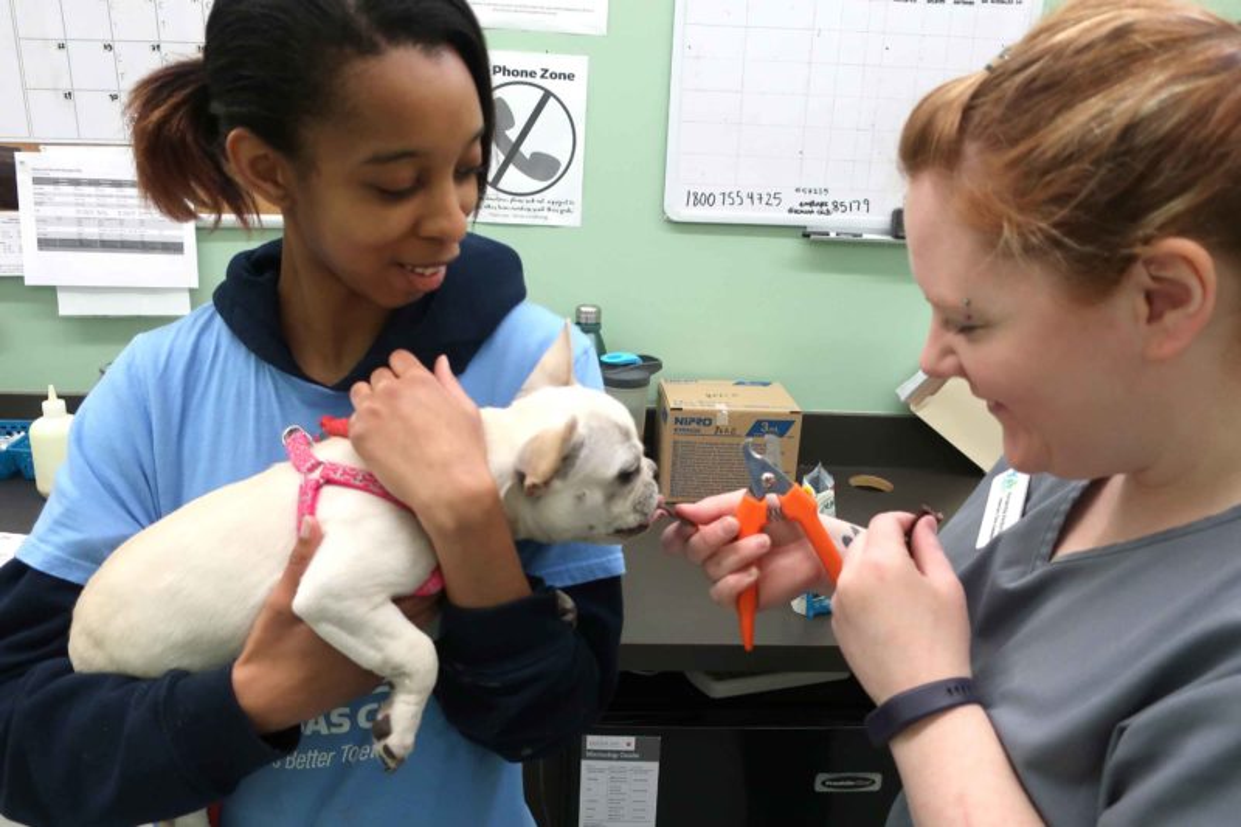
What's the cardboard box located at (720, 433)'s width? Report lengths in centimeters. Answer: around 13.6 cm
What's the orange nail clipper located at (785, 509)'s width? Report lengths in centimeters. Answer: around 6.0 cm
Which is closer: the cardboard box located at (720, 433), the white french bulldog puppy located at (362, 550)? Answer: the white french bulldog puppy
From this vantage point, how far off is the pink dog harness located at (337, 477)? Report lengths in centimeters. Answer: around 71.6 cm
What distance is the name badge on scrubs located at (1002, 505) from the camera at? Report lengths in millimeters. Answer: around 769 mm
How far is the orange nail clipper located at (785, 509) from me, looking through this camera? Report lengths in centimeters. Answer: around 78.7 cm
